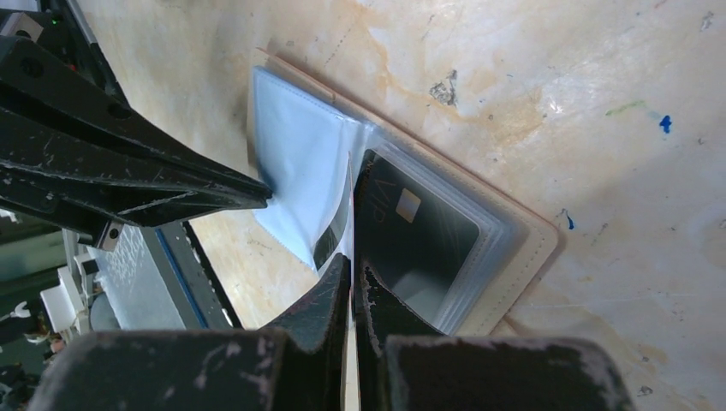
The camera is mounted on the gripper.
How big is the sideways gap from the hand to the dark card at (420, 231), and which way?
2.5 centimetres right
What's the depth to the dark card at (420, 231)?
roughly 13.3 centimetres
